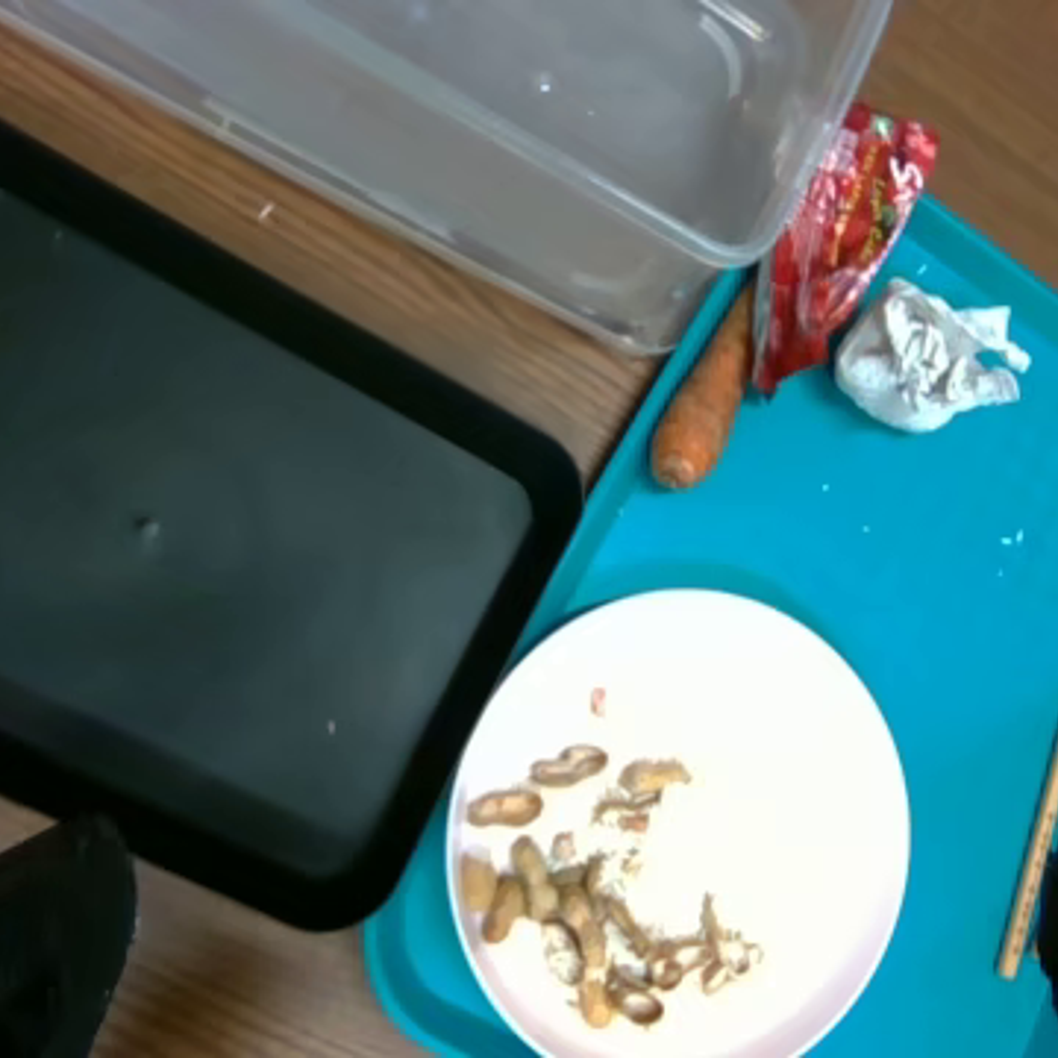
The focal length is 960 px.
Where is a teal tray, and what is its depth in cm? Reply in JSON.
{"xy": [918, 542], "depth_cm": 42.7}
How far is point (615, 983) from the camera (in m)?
0.350
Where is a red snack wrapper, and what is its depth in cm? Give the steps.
Location: (818, 268)
Edges: (755, 381), (902, 123)
Size in pixels = √((902 − 755)² + (381 − 123)²) = 297 px
Actual size ≈ 12.9 cm
Distance = focal length × actual size ÷ size in pixels = 960 × 12.9 ÷ 297 = 41.7 cm
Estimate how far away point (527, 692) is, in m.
0.362
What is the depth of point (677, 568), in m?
0.394
